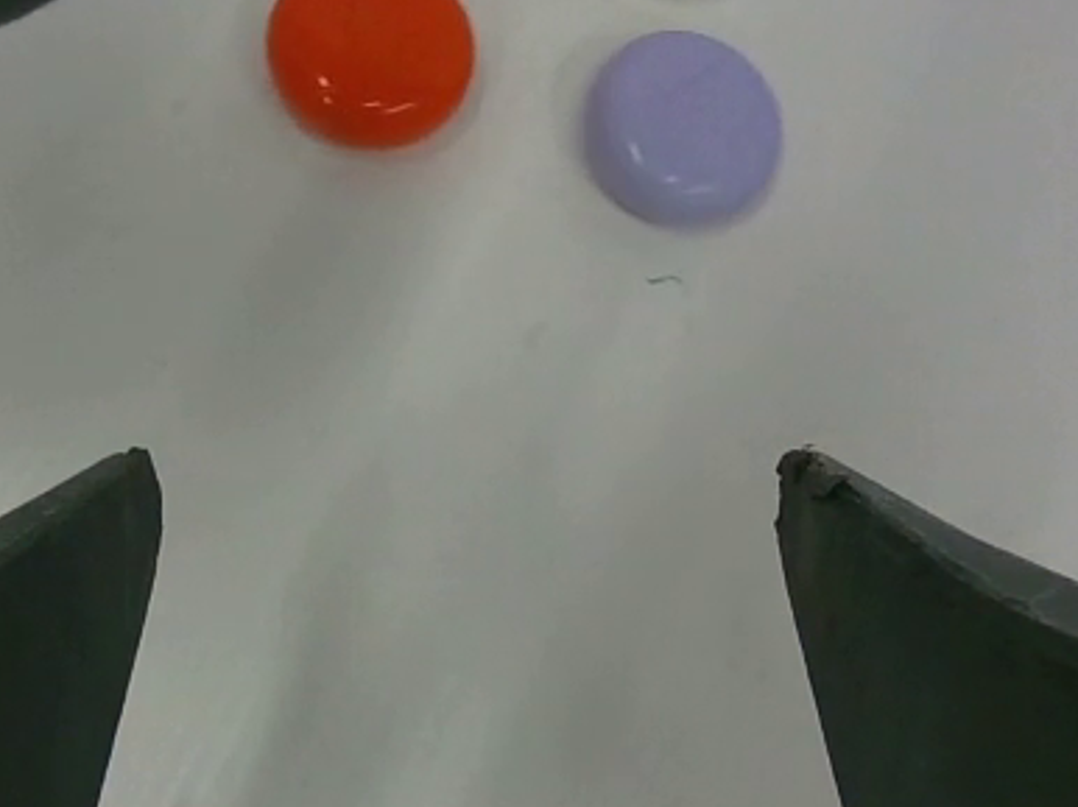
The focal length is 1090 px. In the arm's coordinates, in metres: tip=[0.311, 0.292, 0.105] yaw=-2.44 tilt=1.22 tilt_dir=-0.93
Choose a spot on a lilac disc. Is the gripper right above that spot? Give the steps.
Lilac disc: at (682, 115)
Spot straight below the gripper: (393, 562)
Offset right in the picture ≈ 0.064 m
Offset up in the picture ≈ 0.103 m
Picture right, in the arm's axes = (cos(yaw), sin(yaw)) = (cos(-2.44), sin(-2.44)) = (-0.764, -0.645)
Picture up, in the arm's axes = (-sin(yaw), cos(yaw)) = (0.645, -0.764)
Move = offset right × picture right + offset up × picture up = 0.064 × (-0.764, -0.645) + 0.103 × (0.645, -0.764) = (0.018, -0.120) m
New position = tip + move = (0.311, 0.292) + (0.018, -0.120) = (0.329, 0.172) m
Distance to move = √(0.018² + (-0.120)²) = 0.121 m
Lined up (within 0.02 m)? 0.121 ≥ 0.02, so no
